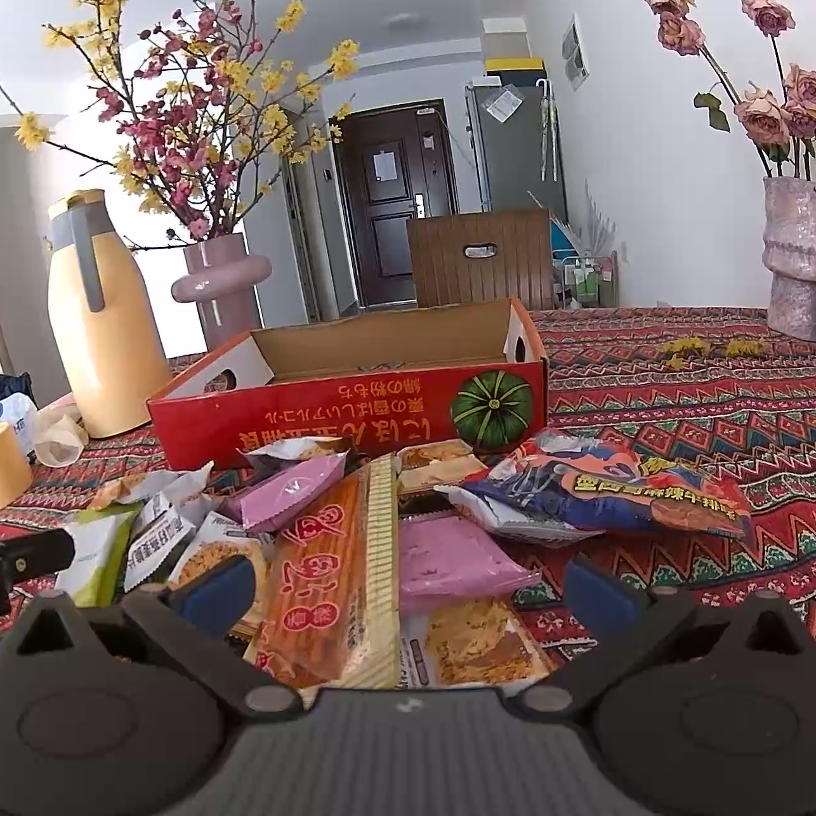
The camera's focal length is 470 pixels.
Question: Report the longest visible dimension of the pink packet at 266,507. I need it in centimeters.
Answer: It measures roughly 6.6 cm.

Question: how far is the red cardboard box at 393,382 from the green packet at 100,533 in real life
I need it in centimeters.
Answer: ~22.4 cm

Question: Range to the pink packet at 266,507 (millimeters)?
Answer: Depth: 245 mm.

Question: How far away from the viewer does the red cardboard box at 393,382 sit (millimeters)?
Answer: 324 mm from the camera.

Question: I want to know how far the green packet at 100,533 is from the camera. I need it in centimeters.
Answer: Somewhere near 25.2 cm.

